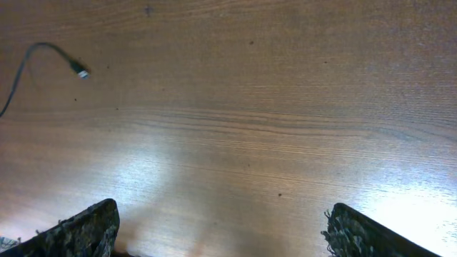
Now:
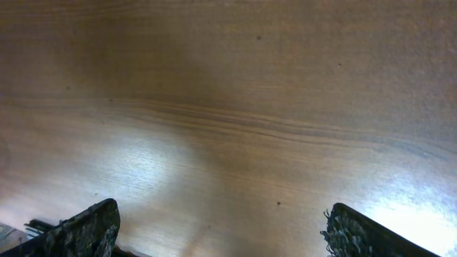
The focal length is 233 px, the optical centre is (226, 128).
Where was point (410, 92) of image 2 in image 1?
[389, 82]
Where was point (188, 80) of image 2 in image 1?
[189, 85]
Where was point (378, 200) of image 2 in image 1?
[371, 184]
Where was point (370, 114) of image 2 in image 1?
[356, 105]
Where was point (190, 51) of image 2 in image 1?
[190, 58]
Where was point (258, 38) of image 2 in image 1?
[251, 43]
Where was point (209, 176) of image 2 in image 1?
[213, 174]
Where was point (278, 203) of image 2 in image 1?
[279, 194]
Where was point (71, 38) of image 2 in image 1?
[78, 53]
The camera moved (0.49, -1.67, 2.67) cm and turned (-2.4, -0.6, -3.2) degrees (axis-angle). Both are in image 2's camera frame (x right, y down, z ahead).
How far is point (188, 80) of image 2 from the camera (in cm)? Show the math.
Same point in image 1: (189, 85)
Lens distortion: small
With the camera's turn undone = (189, 85) rotated by (2.4, 0.6, 3.2) degrees = (194, 73)
Parallax in y = 73 - 80 = -7 px, too small to triangulate
Depth ≈ 33.9 cm
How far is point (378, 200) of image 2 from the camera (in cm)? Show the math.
Same point in image 1: (371, 184)
Lens distortion: small
With the camera's turn undone = (371, 184) rotated by (2.4, 0.6, 3.2) degrees = (370, 182)
Parallax in y = 182 - 200 = -18 px
Pixels from centre = 182 - 128 = 54 px
Depth = (focal length * move down - pixels from centre * move ahead) / parallax = (233 * (-1.67) - 54 * 2.67) / (-18) = (-389.11 - 144.18) / (-18) = -533.29 / (-18) = 29.6 cm
